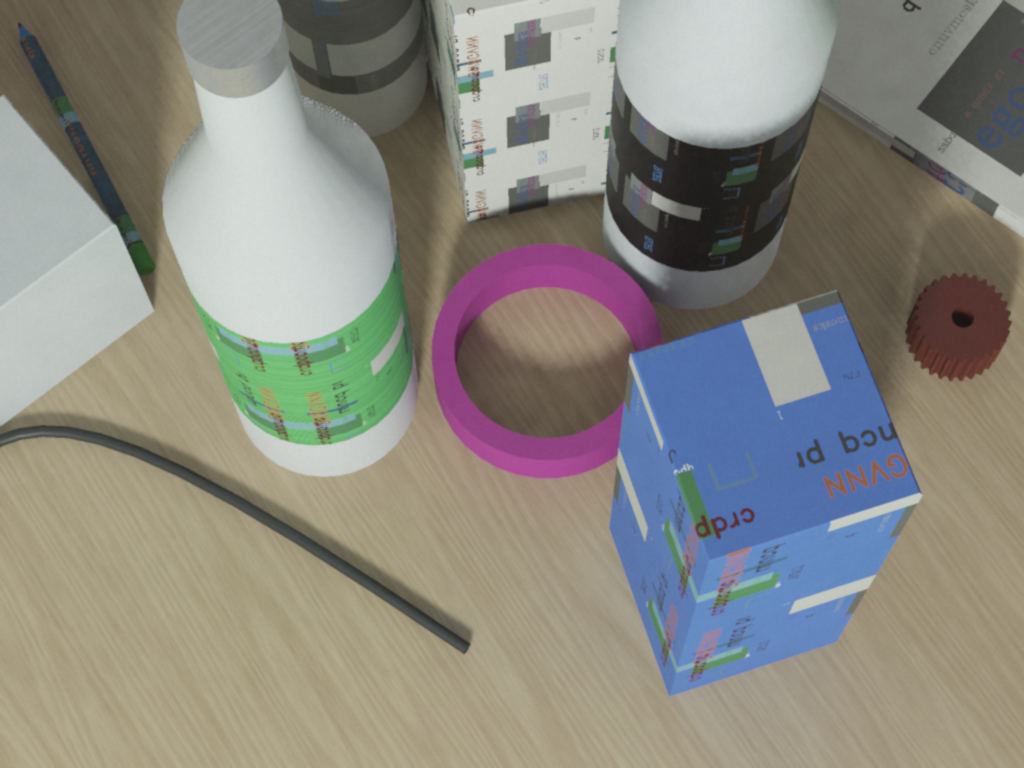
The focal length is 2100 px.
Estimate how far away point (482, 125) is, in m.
0.819
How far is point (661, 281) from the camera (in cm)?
86.6
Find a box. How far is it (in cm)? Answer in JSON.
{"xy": [755, 489], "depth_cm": 65.1}
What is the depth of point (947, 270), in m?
0.891
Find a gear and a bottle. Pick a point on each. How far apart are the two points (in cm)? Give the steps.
Gear: pixel (958, 327), depth ~ 85.8 cm
Bottle: pixel (289, 250), depth ~ 67.2 cm
Gap in the image plane ~ 25.5 cm
Depth gap = 85.8 - 67.2 = 18.6 cm
Straight-line distance = sqrt(gap in the image plane**2 + depth gap**2) = sqrt(25.5**2 + 18.6**2) = 31.6 cm
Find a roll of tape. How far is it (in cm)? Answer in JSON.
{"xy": [506, 282], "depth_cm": 87.5}
